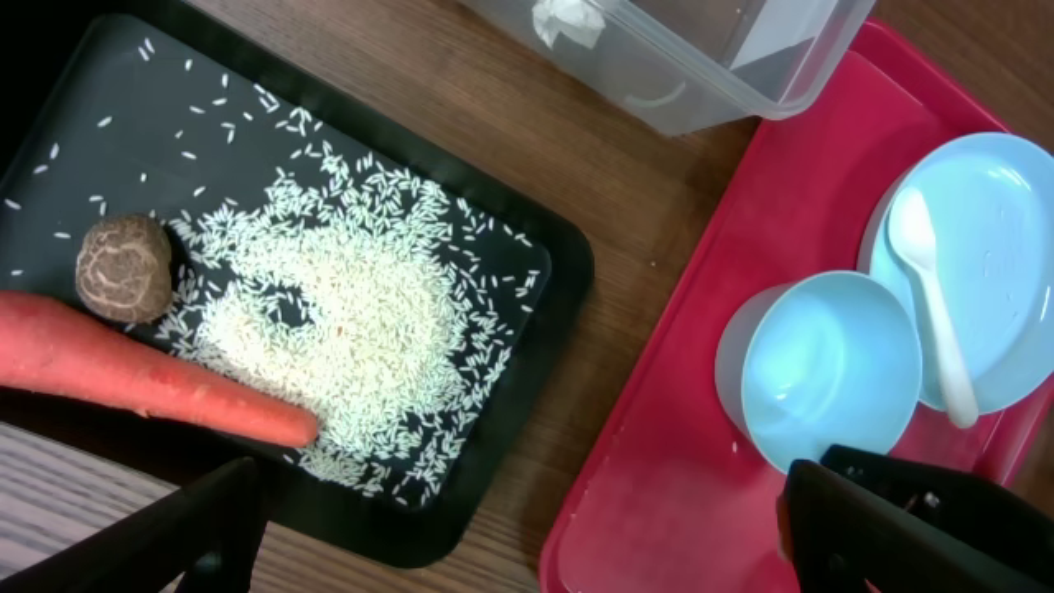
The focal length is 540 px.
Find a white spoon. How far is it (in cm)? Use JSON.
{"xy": [913, 238], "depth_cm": 34.6}
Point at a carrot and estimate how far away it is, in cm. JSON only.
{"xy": [68, 359], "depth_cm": 22.0}
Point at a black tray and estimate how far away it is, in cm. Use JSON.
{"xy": [404, 536], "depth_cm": 28.6}
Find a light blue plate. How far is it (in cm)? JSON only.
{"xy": [982, 178], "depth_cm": 36.1}
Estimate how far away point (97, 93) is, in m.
0.245
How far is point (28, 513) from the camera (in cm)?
25.5
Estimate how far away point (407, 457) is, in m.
0.291
